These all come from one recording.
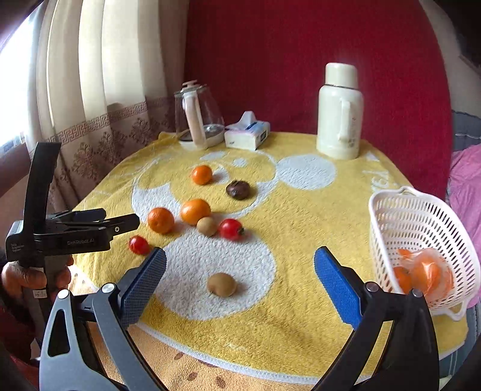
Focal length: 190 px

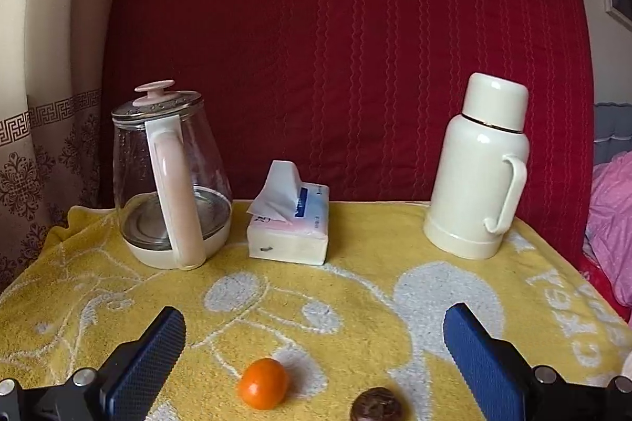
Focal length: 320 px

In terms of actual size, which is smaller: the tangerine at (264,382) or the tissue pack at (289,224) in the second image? the tangerine
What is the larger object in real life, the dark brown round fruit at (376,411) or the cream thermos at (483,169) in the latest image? the cream thermos
